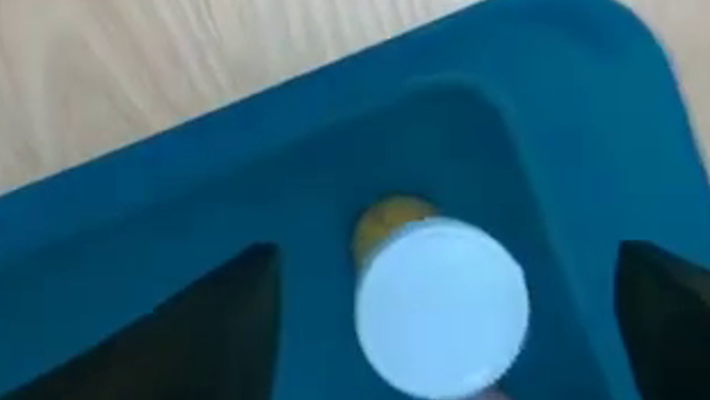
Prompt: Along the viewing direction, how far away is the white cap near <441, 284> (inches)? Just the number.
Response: 4.3

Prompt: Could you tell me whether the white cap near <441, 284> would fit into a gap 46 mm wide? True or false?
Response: True.

